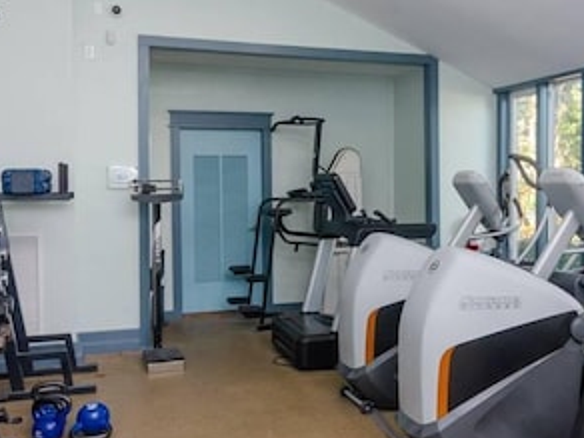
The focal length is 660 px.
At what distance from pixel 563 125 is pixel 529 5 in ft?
5.01

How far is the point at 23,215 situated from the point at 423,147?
3.61 metres

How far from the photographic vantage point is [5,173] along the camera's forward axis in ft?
15.3

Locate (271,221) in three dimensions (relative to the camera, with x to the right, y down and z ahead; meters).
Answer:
(-0.20, 0.01, 6.97)

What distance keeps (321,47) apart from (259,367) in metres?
2.85

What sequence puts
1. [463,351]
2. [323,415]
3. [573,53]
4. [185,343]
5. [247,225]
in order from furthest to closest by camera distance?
1. [247,225]
2. [185,343]
3. [573,53]
4. [323,415]
5. [463,351]

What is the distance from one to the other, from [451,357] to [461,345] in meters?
0.07

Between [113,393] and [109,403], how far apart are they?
193 millimetres

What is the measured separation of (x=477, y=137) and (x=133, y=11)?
11.0 ft

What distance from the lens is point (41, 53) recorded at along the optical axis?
4982 mm

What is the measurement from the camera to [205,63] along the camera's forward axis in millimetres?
6594

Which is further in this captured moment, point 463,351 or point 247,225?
point 247,225

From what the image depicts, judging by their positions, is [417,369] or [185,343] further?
[185,343]

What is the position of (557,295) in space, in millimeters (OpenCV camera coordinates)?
(1202, 343, 2918)

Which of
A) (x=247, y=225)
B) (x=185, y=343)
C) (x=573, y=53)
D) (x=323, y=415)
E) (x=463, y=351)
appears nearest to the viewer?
(x=463, y=351)

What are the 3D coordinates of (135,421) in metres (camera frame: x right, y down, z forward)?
(-0.86, 1.12, 3.91)

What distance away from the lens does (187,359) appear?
5.31 metres

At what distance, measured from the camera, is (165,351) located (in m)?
5.12

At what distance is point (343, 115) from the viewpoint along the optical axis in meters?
7.26

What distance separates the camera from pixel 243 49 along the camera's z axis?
18.9 feet

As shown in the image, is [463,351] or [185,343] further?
[185,343]

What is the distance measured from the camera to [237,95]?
6.96m

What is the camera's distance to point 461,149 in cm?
634
